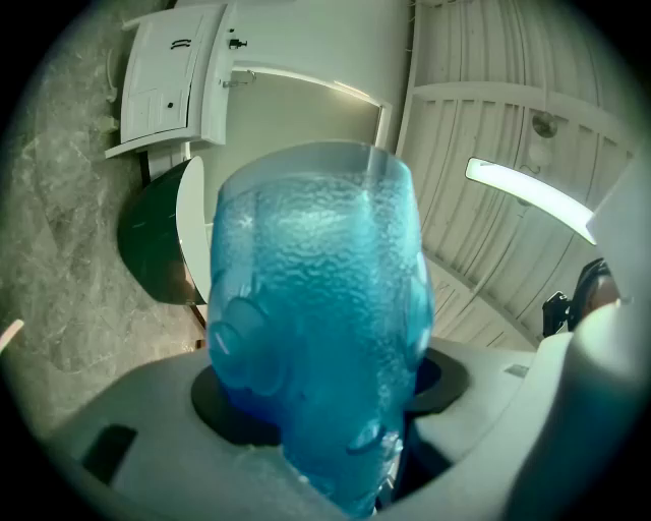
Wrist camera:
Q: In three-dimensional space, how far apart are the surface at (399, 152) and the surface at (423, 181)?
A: Estimated: 0.49 metres.
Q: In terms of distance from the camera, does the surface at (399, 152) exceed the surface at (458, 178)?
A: Yes.
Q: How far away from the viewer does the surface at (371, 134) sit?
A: The camera is 1.60 metres from the surface at (371, 134).
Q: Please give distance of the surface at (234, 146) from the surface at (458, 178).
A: ~2.46 metres
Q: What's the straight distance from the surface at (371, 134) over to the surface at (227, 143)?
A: I get 1.67 metres.
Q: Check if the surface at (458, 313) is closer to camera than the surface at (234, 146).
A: No.
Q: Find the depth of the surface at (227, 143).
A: Roughly 1.10 metres from the viewpoint.
